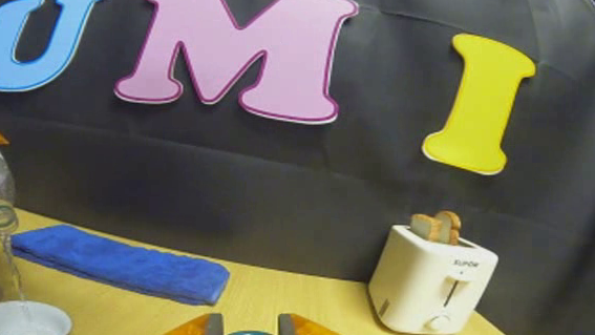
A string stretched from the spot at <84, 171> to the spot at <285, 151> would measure 38.4cm.
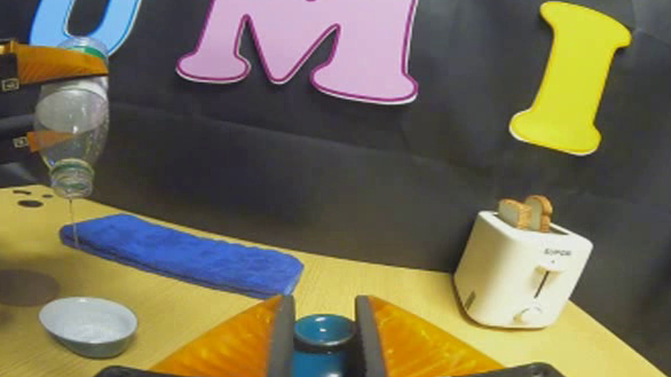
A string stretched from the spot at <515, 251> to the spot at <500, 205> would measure 15.1cm.
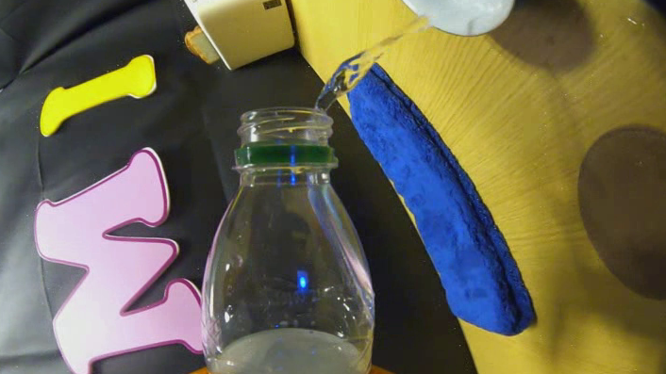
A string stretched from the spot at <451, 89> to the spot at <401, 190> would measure 23.1cm.
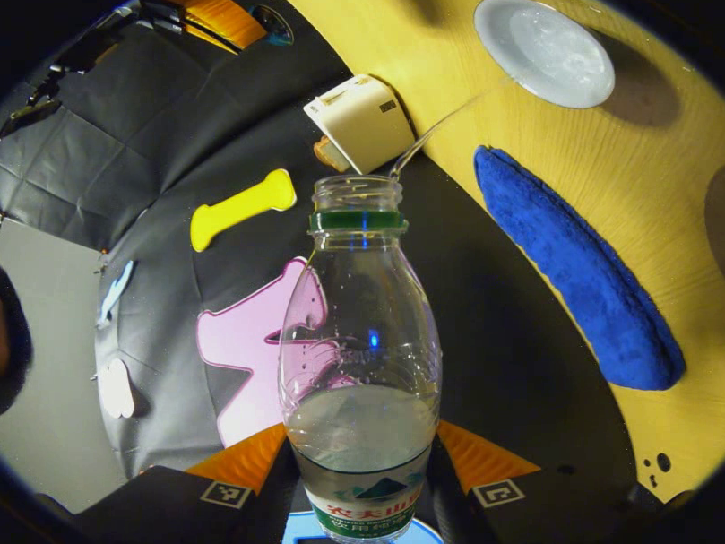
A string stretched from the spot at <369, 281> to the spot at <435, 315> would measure 33.5cm.
